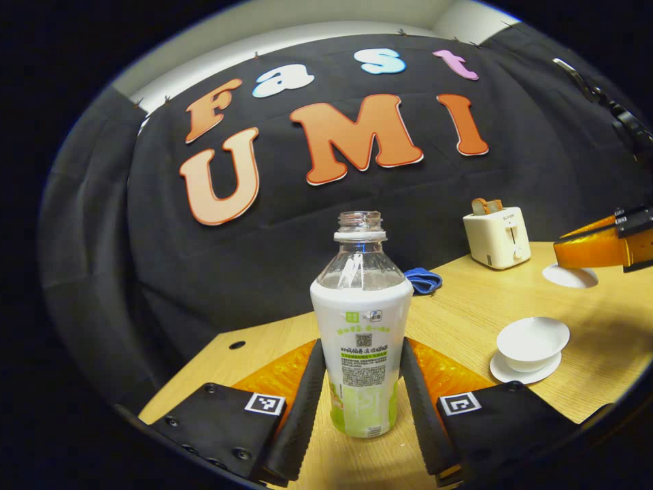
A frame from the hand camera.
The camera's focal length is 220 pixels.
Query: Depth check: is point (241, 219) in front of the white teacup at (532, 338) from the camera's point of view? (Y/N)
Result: N
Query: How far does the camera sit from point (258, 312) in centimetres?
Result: 63.2 centimeters
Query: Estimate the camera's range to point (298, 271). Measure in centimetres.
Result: 61.3 centimeters
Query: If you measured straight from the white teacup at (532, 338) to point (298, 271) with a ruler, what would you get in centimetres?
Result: 56.7 centimeters
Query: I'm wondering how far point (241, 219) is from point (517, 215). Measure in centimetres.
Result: 76.0 centimeters
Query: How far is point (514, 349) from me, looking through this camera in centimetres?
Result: 11.5 centimeters
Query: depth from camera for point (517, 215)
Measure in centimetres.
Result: 39.6 centimeters
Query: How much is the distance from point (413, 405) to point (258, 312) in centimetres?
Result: 63.7 centimeters
